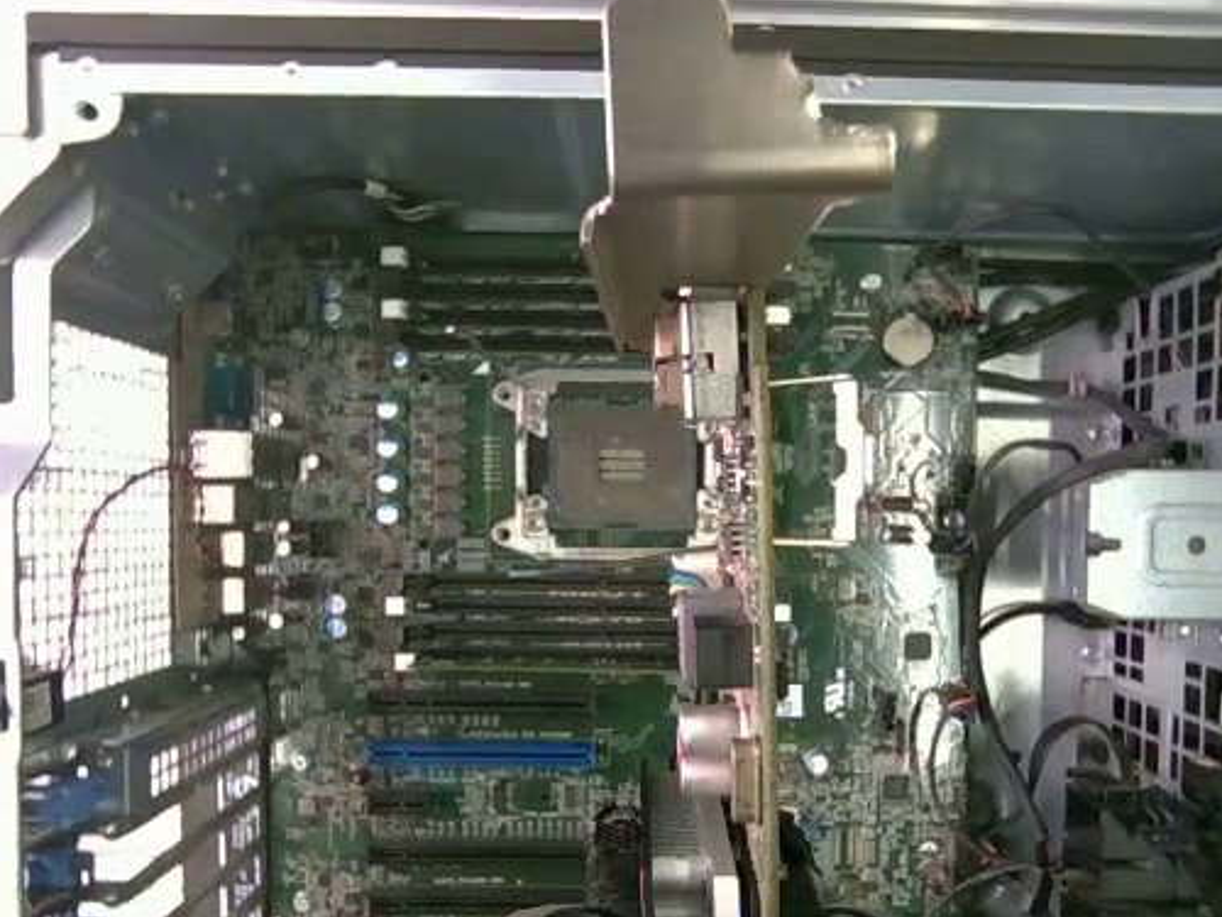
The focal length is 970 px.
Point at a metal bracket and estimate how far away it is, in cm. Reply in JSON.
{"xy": [1186, 546], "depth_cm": 30.9}
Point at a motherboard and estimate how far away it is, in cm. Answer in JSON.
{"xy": [470, 529], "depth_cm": 38.5}
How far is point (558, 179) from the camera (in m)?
0.315
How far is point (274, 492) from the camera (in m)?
0.383
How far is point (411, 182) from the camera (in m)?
0.324
